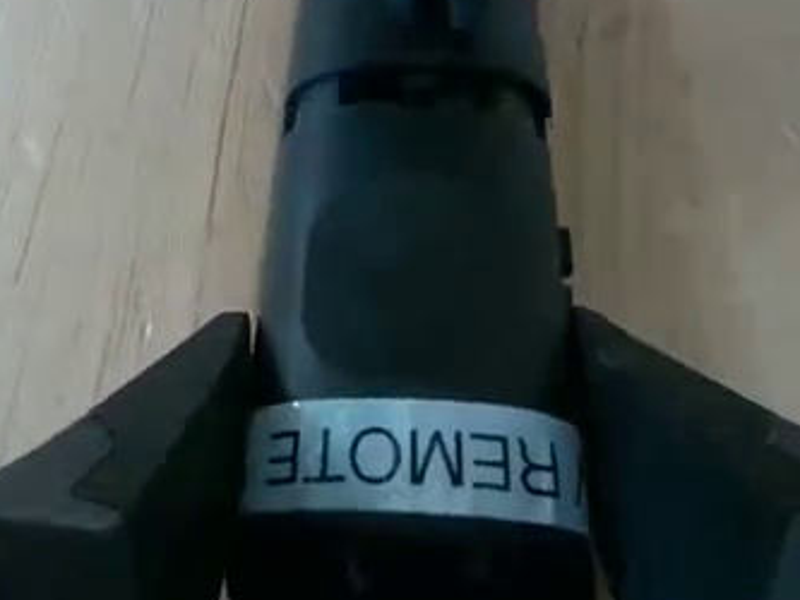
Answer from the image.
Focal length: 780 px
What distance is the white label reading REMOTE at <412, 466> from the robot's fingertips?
3.0 centimetres
